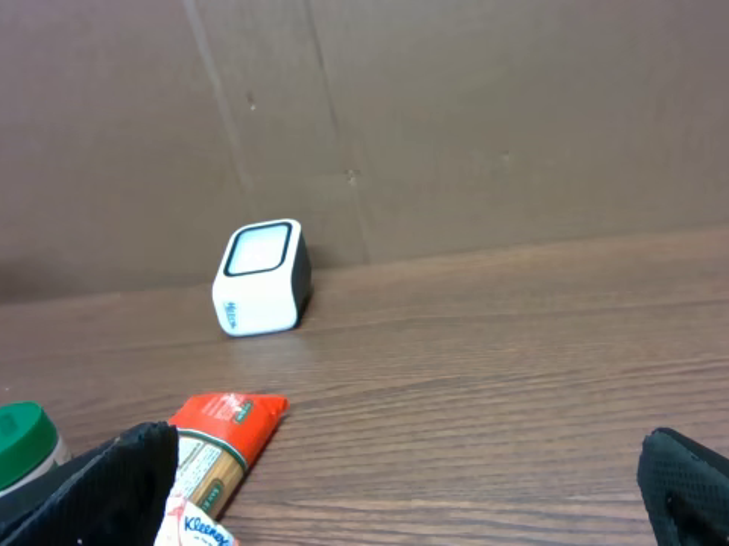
What is the distance that the fingertips are from the orange-marked wrapper at (227, 422)?
Answer: 30.3 cm in a straight line.
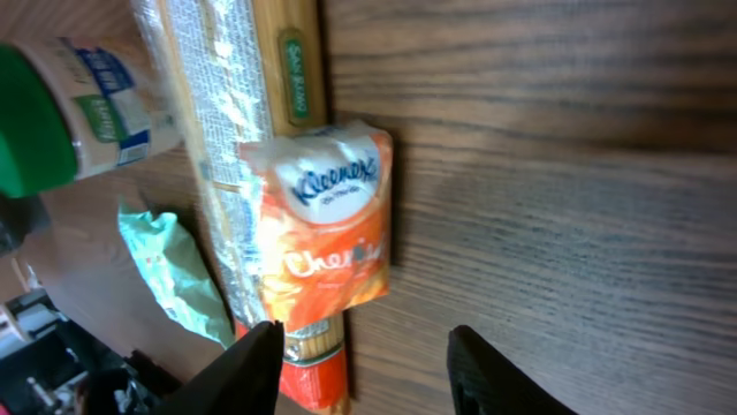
What is the distance that the fingertips are from the bottle?
Answer: 16.3 cm in a straight line.
